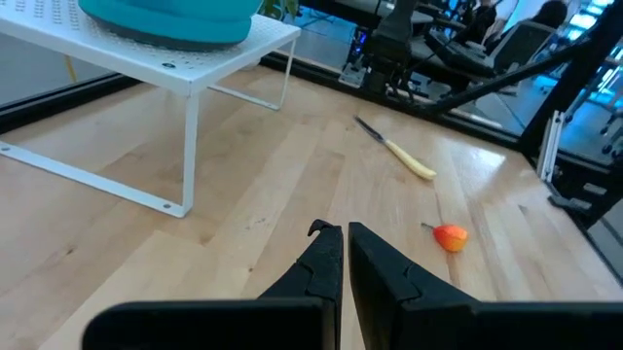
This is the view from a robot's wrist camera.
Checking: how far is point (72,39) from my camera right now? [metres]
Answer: Its depth is about 0.224 m.
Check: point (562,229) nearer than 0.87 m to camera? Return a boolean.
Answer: True
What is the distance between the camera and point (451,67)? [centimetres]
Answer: 102.0 cm from the camera.
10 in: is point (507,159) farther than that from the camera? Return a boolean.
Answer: True
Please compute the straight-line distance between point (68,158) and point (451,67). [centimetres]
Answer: I'd say 104.5 cm.
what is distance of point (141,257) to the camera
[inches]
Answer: Depth: 9.9 in.
